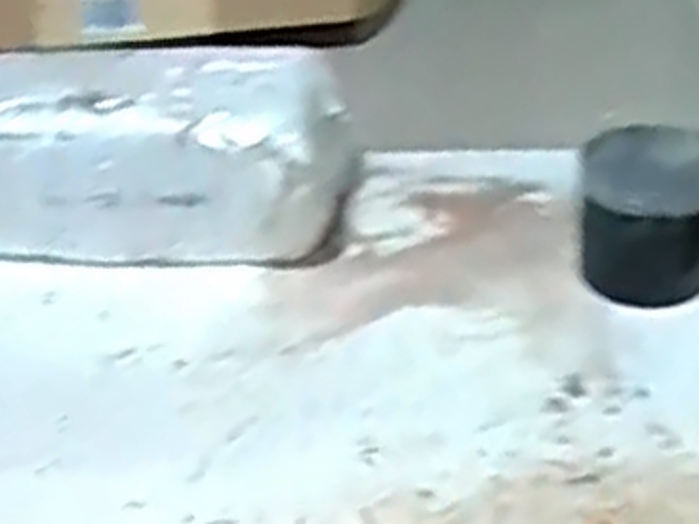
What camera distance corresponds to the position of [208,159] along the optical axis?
2.548ft

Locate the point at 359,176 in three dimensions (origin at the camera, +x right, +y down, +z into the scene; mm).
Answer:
(6, -58, 894)

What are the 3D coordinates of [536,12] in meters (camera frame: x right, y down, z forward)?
(0.163, -0.218, 1.179)

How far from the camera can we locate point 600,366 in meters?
0.731

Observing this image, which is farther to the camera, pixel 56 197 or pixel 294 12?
pixel 294 12

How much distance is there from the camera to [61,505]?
0.664 meters

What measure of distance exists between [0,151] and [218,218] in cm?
14.2

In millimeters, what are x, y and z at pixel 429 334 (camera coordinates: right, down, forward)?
(46, 42, 771)

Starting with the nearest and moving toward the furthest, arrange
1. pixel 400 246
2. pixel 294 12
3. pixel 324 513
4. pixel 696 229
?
pixel 324 513 < pixel 696 229 < pixel 400 246 < pixel 294 12

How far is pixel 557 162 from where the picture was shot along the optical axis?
2.945 feet

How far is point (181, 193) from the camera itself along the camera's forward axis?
31.36 inches

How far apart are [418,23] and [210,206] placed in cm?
41.2

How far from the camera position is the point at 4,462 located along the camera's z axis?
2.258 ft

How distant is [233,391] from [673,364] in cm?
24.2

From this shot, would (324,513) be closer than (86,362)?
Yes

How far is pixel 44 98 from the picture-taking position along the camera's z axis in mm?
797

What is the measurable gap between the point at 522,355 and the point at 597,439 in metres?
0.079

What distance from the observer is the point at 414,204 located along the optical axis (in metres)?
0.881

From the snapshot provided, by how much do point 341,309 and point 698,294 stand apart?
208mm

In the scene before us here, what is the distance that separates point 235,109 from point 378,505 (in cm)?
26.1

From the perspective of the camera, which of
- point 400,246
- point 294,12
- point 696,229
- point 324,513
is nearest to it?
point 324,513

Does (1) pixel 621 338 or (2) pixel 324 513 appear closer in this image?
(2) pixel 324 513

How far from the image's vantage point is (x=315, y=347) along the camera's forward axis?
759mm
